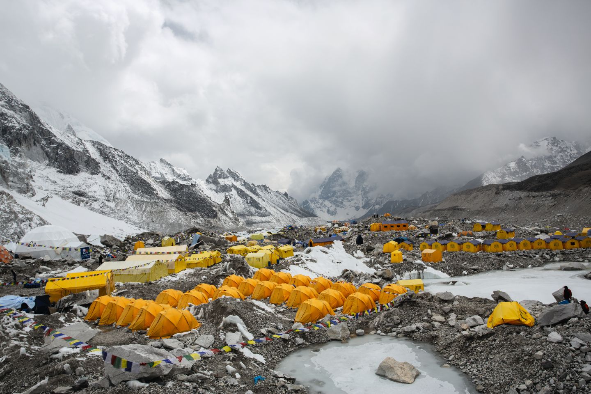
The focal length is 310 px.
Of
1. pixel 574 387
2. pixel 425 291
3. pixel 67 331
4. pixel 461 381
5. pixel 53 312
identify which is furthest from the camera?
pixel 425 291

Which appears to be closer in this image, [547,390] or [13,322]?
[547,390]

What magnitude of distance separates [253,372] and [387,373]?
5387 millimetres

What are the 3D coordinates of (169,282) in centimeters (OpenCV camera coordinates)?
(-1202, 821, 2988)

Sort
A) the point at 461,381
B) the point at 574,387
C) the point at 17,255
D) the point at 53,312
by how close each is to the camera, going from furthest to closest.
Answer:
the point at 17,255, the point at 53,312, the point at 461,381, the point at 574,387

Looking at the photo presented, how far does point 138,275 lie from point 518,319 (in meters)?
30.3

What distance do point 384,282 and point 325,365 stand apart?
16.7 meters

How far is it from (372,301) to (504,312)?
8.63m

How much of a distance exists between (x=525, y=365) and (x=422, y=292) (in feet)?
37.1

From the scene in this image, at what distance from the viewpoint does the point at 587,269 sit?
34.3 m

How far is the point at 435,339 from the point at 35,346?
18.1 meters

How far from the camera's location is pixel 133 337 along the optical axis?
1537 centimetres

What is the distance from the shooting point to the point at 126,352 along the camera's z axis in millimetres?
9930

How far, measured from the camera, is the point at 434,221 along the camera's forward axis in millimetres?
72500

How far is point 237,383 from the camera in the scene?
11234mm

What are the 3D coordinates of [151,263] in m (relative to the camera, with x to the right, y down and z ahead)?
(-14.67, 6.78, 31.81)

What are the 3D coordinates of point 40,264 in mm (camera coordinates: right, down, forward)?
(-28600, 7582, 35125)

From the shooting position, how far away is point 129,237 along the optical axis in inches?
2731

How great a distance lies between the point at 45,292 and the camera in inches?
883

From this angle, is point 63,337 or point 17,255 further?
point 17,255

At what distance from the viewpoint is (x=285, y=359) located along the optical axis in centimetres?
1480

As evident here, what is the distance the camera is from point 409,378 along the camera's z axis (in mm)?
12258

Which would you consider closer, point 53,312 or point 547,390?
point 547,390
